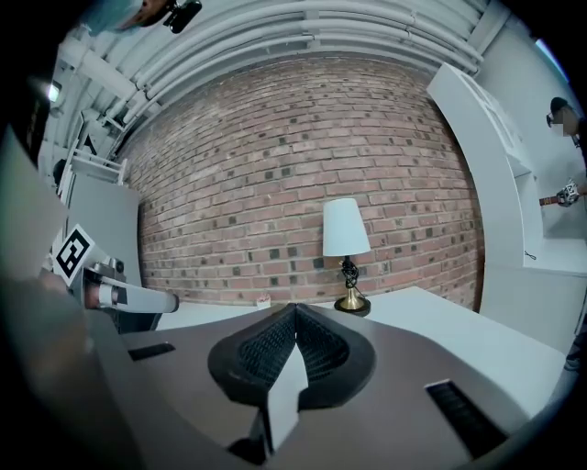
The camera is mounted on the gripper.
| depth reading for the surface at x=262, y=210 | 59.5 cm. |
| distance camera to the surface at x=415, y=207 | 50.9 cm. |
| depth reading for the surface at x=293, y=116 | 59.8 cm. |
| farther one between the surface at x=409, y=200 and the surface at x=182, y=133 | The surface at x=182, y=133. |
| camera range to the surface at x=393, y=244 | 51.9 cm. |
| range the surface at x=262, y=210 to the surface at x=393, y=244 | 58.4 cm. |
